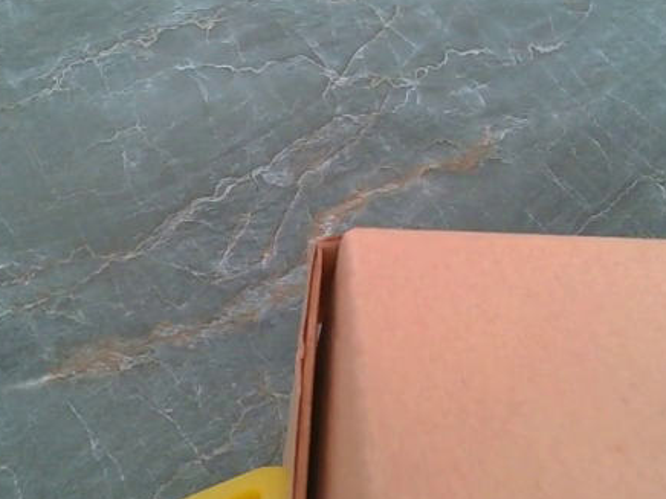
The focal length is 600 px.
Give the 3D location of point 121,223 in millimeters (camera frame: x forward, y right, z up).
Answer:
(188, -67, 8)

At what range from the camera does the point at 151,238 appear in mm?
187

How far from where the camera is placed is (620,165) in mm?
225

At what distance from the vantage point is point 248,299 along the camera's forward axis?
18.3 centimetres

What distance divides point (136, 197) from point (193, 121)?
0.114 ft

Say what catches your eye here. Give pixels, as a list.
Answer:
- paper box (552, 441)

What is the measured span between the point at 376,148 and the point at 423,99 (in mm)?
29

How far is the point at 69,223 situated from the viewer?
185 mm

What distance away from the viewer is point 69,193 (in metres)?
0.189

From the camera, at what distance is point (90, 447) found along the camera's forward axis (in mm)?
159

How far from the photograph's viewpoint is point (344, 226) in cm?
19.8

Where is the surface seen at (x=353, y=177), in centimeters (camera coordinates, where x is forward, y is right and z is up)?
(20.7, 0.7, 2.4)

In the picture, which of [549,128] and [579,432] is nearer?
[579,432]

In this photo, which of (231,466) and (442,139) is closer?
(231,466)

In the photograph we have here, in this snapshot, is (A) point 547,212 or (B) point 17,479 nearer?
(B) point 17,479

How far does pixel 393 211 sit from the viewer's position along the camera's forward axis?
0.668ft

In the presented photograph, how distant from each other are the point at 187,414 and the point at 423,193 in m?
0.106

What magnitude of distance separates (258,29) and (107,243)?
10.1cm
